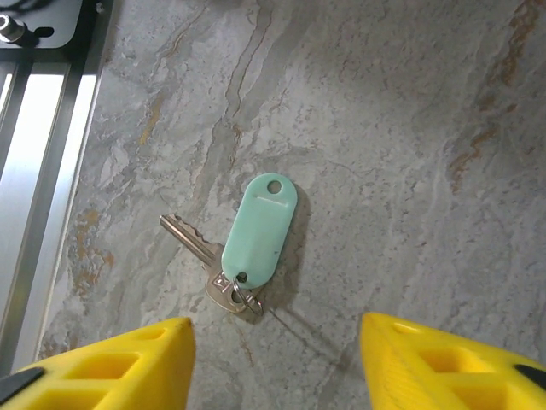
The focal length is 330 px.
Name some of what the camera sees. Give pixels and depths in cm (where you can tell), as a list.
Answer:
- smooth oblong mint-green tag [258,229]: 13.5 cm
- small wire ring [247,299]
- key [189,240]: 14.1 cm
- veined grey stone-look bench [409,128]: 14.2 cm

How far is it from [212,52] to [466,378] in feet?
0.53

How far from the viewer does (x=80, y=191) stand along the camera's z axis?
152mm

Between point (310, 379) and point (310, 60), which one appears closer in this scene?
point (310, 379)

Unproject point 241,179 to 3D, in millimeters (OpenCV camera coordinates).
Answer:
(-14, -11, 145)

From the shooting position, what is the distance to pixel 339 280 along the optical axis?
0.13 m

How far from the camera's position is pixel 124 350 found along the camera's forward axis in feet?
0.24

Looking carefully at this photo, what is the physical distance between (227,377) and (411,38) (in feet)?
0.54

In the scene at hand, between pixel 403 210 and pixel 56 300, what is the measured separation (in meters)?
0.15

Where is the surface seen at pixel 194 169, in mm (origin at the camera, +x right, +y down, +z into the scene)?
(-36, -16, 148)

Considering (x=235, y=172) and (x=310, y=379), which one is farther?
(x=235, y=172)

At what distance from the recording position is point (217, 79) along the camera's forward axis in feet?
0.52

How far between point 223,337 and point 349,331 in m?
0.05

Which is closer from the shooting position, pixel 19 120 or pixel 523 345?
pixel 523 345

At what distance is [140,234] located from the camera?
0.472 feet

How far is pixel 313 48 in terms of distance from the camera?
0.16 m

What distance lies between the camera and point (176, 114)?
0.16 meters

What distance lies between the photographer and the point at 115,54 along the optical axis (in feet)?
0.55
